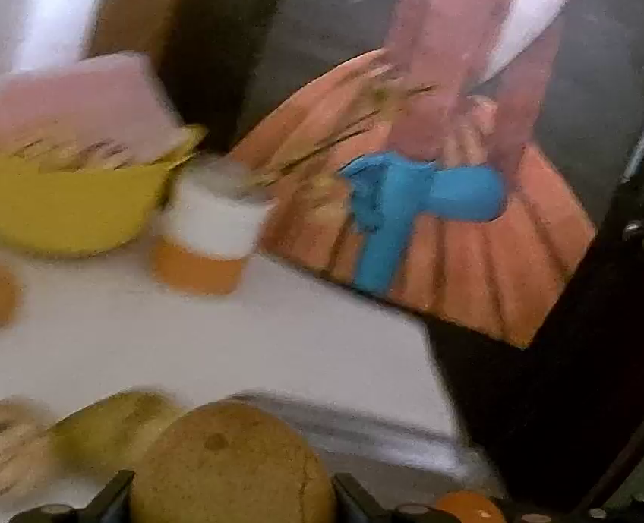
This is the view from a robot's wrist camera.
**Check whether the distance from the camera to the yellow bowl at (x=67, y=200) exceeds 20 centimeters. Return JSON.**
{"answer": true}

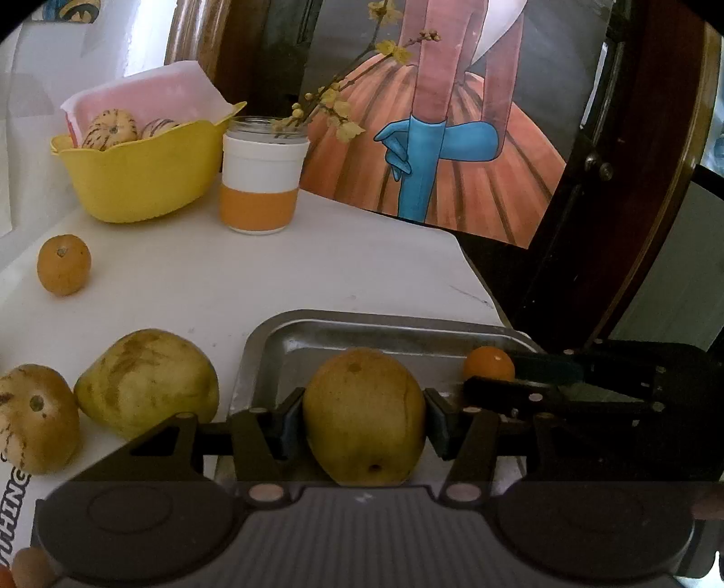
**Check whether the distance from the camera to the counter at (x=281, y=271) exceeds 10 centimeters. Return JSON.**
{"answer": true}

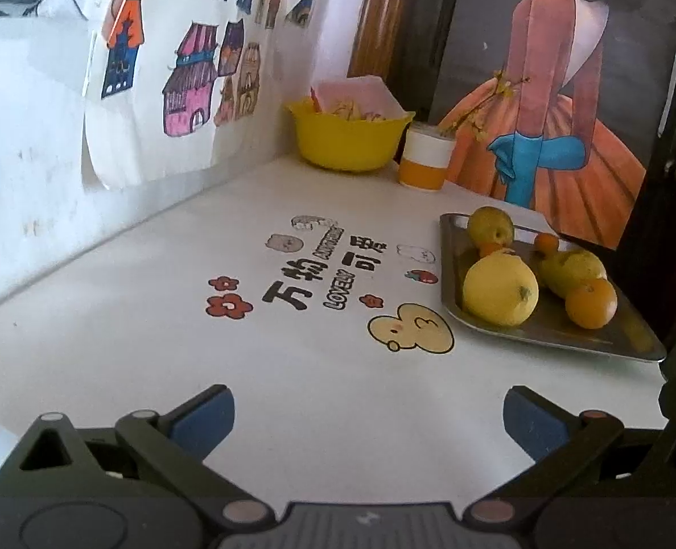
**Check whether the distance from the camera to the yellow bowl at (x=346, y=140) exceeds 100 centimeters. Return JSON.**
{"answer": false}

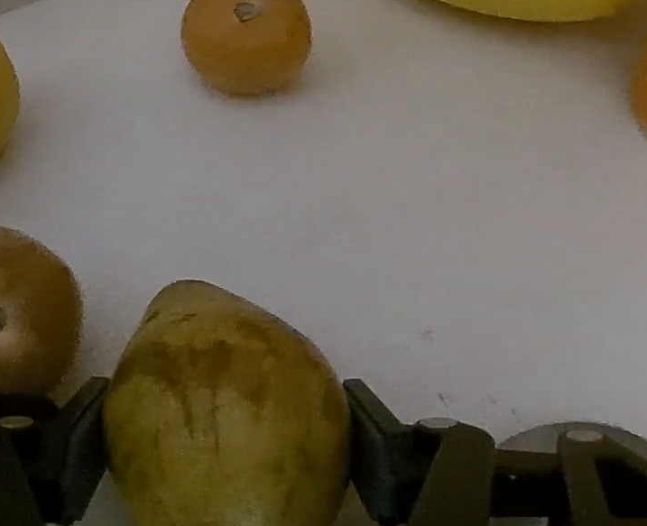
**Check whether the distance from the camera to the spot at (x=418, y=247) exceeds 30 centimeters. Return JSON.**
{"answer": false}

